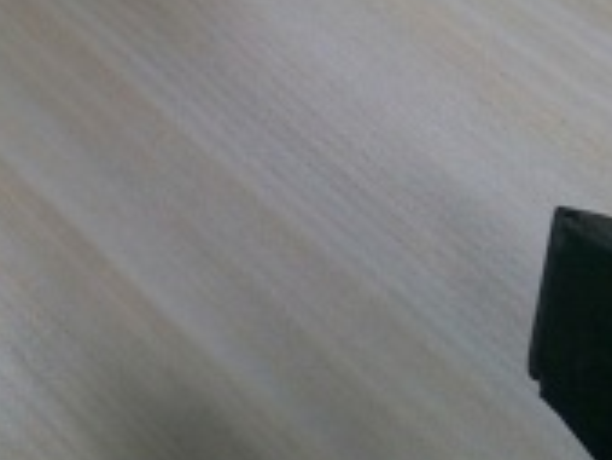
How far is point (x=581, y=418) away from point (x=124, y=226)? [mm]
Just about 81 millimeters.

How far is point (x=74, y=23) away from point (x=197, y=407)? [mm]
Just about 79 millimeters.

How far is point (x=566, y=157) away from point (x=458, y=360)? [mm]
Just about 46 millimeters.

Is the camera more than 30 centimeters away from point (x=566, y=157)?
No.

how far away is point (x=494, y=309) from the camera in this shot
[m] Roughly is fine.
Its depth is about 0.15 meters.

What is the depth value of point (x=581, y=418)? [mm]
Point (x=581, y=418) sits about 98 millimeters away.

